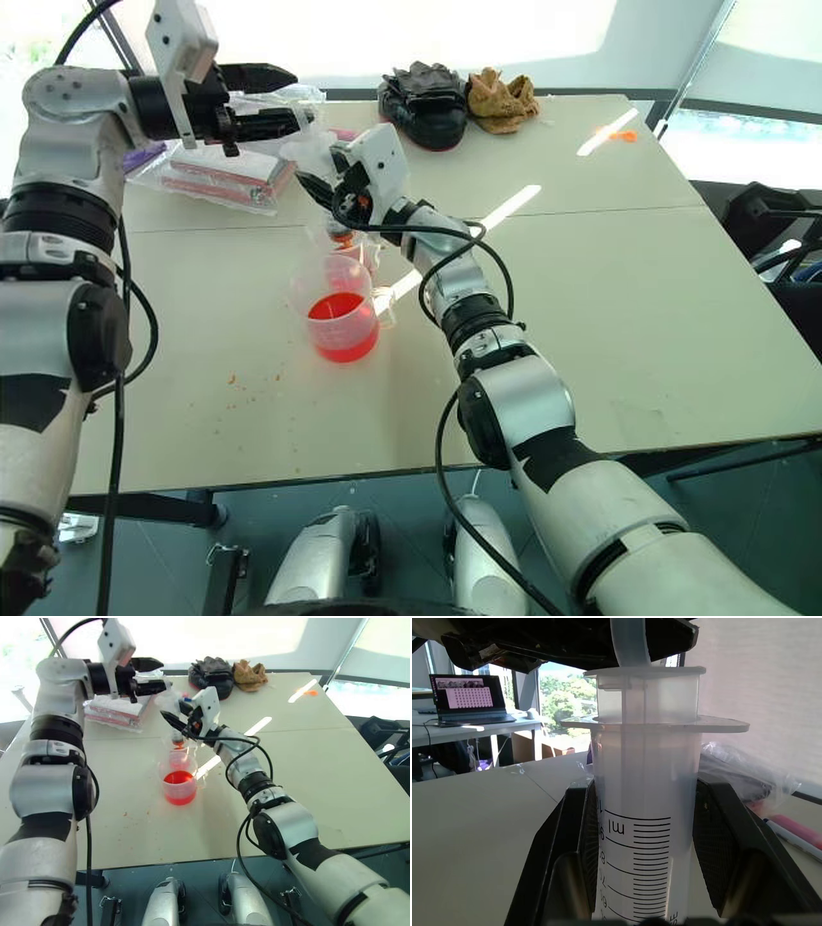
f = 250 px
- How far back from the lens is the syringe at (644, 830)? No need to be exact.
- ~8 cm.
- What's the distance from my viewpoint to point (673, 641)? No need to be exact.
- ~7 cm.
- Out of point (753, 771) and point (726, 653), which one is the farther away?
- Point (726, 653).
- Which sits further from the lens, point (530, 783) or point (658, 766)?
- Point (530, 783).
- What's the depth to point (617, 811)? No need to be exact.
- ~8 cm.
- Can you measure the syringe at (644, 830) to point (617, 811)? No need to be exact.
- ~1 cm.
- Tell me how far into the scene point (737, 808) sits, measured from the camera. No need to be exact.
- ~7 cm.
